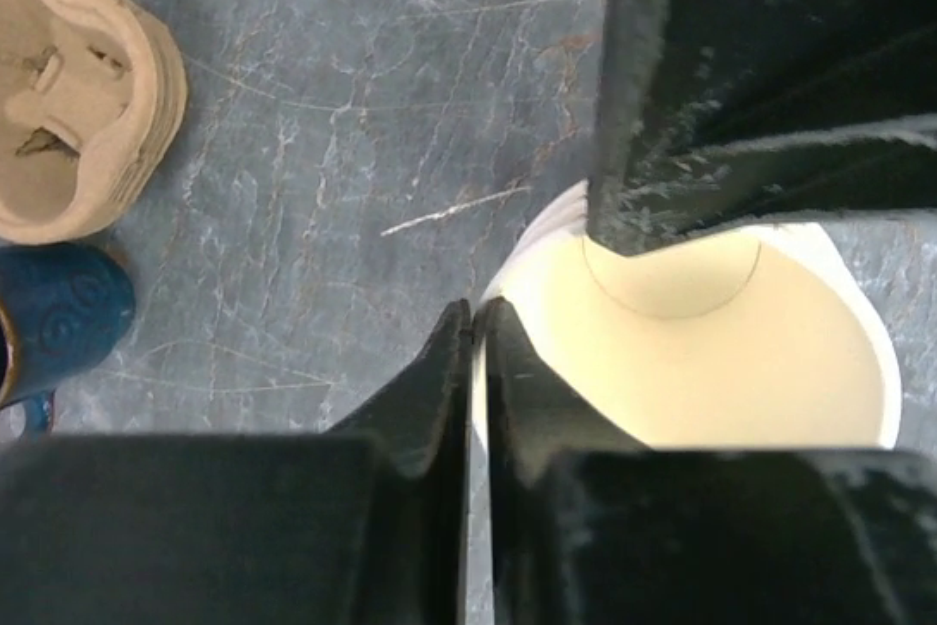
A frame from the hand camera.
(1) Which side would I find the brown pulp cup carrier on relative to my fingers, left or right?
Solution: left
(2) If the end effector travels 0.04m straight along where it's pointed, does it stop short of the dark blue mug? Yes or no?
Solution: Yes.
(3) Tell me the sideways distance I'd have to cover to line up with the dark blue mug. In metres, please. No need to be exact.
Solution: left: 0.17
